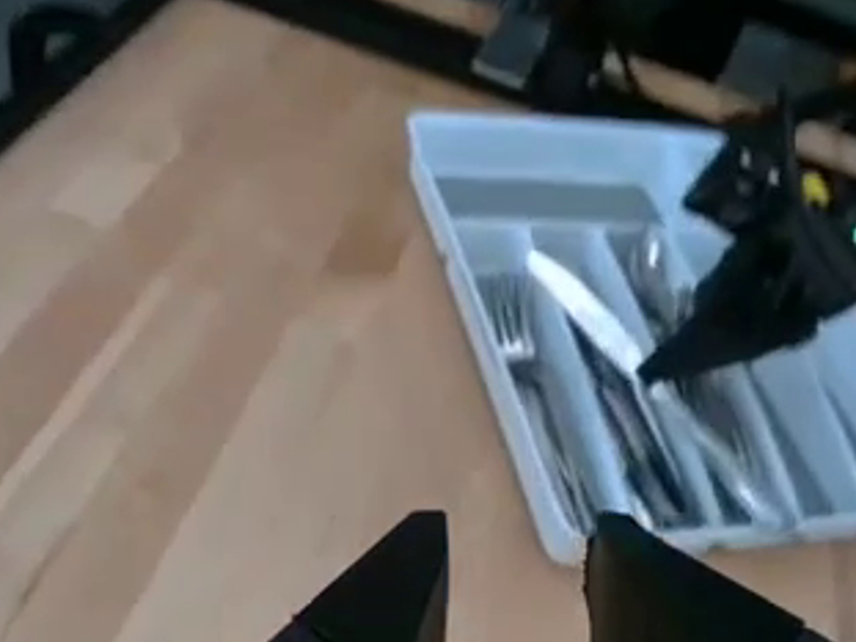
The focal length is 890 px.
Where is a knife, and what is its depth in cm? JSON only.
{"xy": [598, 323], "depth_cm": 62.1}
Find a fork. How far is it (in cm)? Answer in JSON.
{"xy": [505, 285], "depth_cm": 63.3}
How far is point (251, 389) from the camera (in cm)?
54.4
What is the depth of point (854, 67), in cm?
106.7
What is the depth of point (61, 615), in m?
0.428
